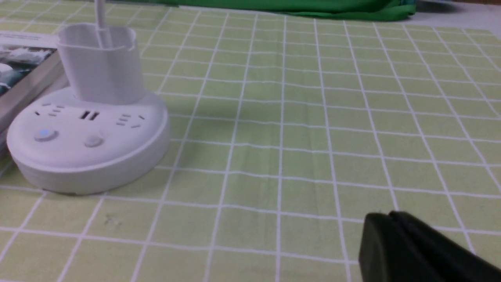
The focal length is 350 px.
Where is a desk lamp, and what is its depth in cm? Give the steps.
Location: (88, 135)
Edges: (22, 174), (141, 68)
Span in the image = sqrt((141 - 22)^2 + (174 - 68)^2) = 159 px
Physical span ≈ 13.2 cm
Depth = focal length * physical span / span in the image = 350 * 13.2 / 159 = 29.1 cm
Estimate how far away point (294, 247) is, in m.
0.265
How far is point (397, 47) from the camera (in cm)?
53.9
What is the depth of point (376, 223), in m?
0.101
